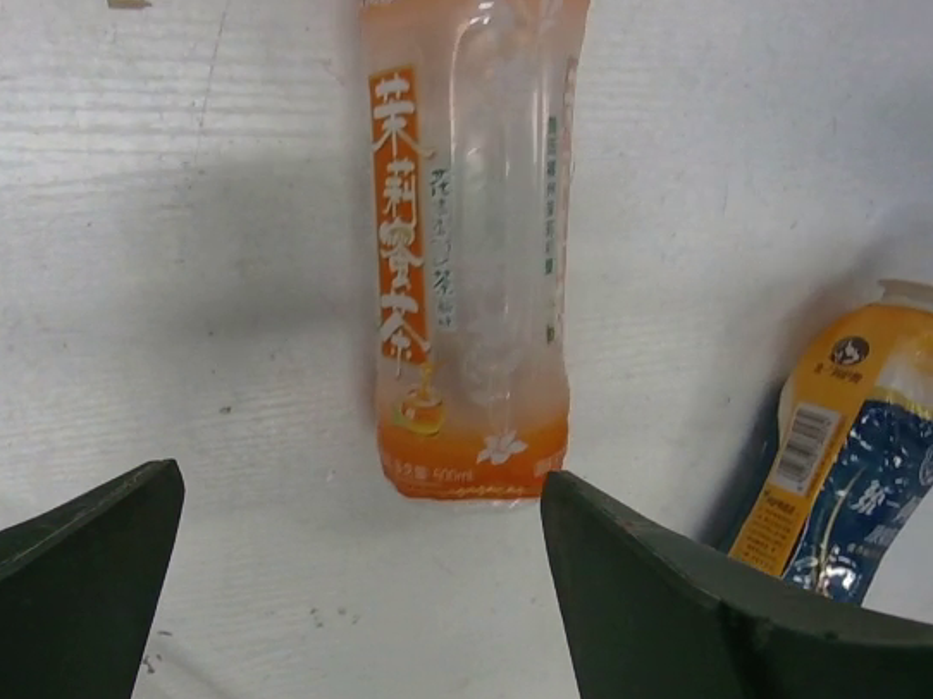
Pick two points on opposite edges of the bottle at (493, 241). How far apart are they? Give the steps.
Actual size ≈ 5.5 cm
Opposite edges: (376, 241), (565, 241)
Size in pixels = 565 - 376 = 189 px
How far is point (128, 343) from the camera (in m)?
0.230
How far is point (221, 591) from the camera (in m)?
0.268
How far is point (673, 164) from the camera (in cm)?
25.4
